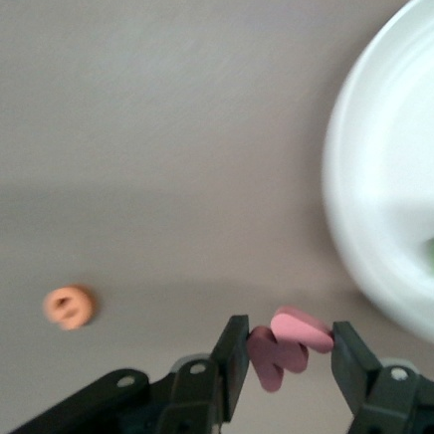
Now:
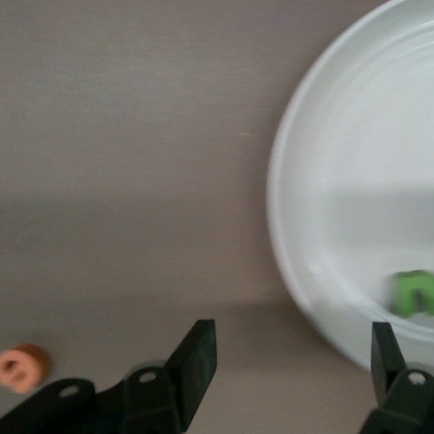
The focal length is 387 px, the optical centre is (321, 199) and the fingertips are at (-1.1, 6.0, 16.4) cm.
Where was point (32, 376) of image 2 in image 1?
[82, 314]
